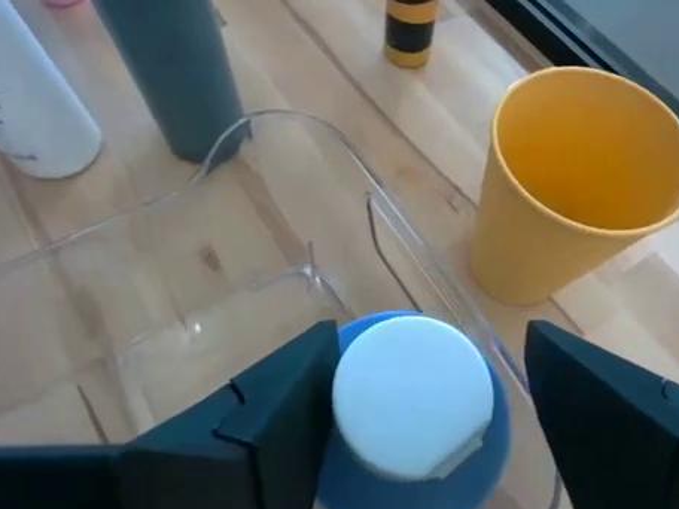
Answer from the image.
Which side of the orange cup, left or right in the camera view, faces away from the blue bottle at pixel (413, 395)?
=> right
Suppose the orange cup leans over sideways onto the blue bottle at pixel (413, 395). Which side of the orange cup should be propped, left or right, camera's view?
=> left
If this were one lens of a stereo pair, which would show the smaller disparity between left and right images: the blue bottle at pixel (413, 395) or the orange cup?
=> the orange cup
